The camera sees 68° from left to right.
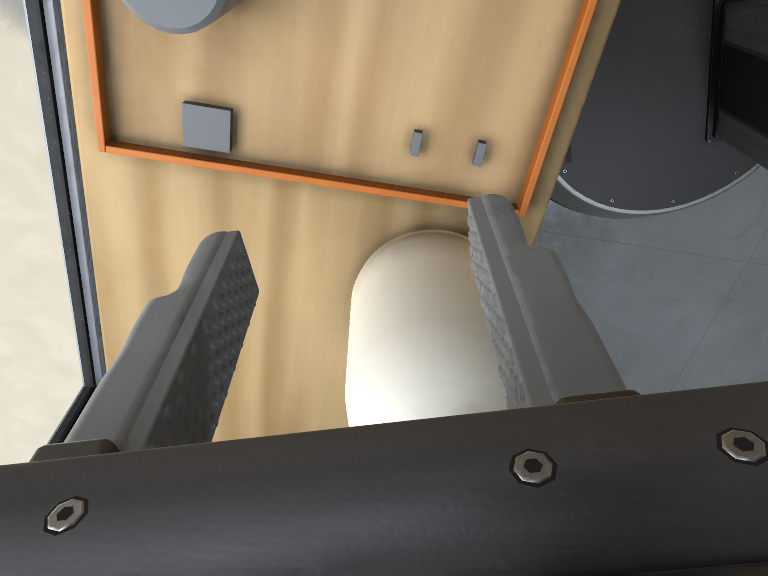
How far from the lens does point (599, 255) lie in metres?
1.40

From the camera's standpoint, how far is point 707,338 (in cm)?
154.9

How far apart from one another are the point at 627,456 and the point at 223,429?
20.34 inches

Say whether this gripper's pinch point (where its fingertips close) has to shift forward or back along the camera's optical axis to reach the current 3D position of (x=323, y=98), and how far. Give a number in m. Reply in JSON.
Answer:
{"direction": "forward", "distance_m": 0.209}

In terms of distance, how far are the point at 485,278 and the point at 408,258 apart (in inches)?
10.36

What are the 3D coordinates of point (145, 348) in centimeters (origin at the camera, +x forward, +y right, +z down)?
(10.9, -4.5, 1.2)

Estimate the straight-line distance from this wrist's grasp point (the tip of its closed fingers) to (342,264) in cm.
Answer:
28.4

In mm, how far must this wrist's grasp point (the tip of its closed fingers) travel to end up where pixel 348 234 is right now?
271

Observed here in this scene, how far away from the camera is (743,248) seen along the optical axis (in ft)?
4.58

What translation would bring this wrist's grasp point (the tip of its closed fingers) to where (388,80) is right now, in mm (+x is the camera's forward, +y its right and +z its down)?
(203, 10, -118)

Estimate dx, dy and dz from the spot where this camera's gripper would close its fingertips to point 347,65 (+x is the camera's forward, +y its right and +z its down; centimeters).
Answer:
(19.8, -1.6, -12.5)

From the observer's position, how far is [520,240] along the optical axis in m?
0.12

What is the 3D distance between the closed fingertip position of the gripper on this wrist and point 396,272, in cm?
22.0

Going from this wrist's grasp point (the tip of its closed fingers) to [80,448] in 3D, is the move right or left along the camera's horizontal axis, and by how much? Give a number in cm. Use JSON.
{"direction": "left", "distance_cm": 3.8}

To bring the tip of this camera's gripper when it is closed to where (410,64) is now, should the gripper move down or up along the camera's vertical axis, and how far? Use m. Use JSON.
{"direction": "up", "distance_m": 0.126}

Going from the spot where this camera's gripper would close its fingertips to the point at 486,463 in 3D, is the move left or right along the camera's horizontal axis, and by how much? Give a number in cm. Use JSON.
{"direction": "right", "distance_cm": 1.8}

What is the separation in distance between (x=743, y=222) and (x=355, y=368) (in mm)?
1358

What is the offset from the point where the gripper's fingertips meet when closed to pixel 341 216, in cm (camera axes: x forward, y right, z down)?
(26.0, -2.4, -4.1)

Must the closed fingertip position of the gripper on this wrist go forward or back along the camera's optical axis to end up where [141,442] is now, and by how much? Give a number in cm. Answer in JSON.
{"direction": "back", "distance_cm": 6.3}

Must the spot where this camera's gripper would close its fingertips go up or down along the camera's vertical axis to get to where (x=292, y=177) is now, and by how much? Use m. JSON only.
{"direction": "up", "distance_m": 0.062}
